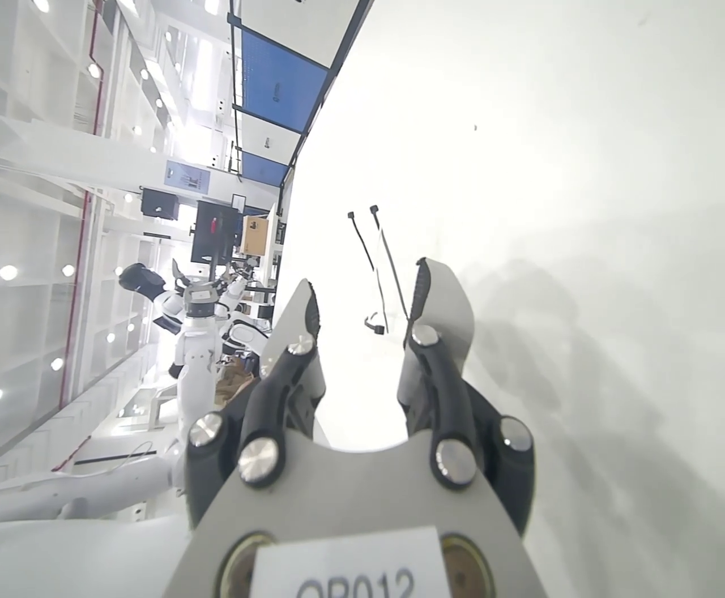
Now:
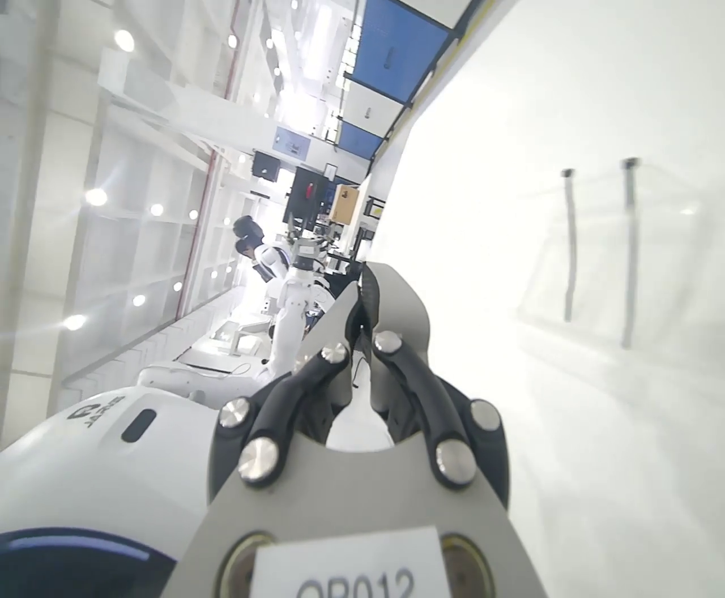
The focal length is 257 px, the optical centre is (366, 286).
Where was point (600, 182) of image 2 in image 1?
[398, 212]
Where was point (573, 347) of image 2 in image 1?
[398, 355]
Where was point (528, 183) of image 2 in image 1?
[365, 212]
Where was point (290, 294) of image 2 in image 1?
[189, 347]
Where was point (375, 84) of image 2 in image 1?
[268, 116]
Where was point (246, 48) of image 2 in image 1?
[114, 79]
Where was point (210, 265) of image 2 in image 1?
[104, 327]
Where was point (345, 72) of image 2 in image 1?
[234, 105]
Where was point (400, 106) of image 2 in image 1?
[297, 135]
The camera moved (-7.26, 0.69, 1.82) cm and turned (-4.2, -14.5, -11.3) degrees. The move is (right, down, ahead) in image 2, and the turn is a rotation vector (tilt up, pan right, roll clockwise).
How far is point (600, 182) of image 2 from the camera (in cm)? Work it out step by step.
Same point in image 1: (398, 212)
Lens distortion: small
Corrected for the turn = (398, 212) rotated by (4.2, 14.5, 11.3) degrees = (487, 200)
Shift in x = 487 − 600 = -113 px
Pixels from centre = 487 − 366 = 121 px
Depth = (focal length × move right − pixels from centre × move ahead) / shift = (257 × (-7.26) − 121 × 1.82) / (-113) = (-1865.82 − 220.22) / (-113) = -2086.04 / (-113) = 18.5 cm
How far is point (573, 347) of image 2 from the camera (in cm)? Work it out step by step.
Same point in image 1: (398, 355)
Lens distortion: small
Corrected for the turn = (398, 355) rotated by (4.2, 14.5, 11.3) degrees = (453, 350)
Shift in x = 453 − 573 = -120 px
Pixels from centre = 453 − 366 = 87 px
Depth = (focal length × move right − pixels from centre × move ahead) / shift = (257 × (-7.26) − 87 × 1.82) / (-120) = (-1865.82 − 158.34) / (-120) = -2024.16 / (-120) = 16.9 cm
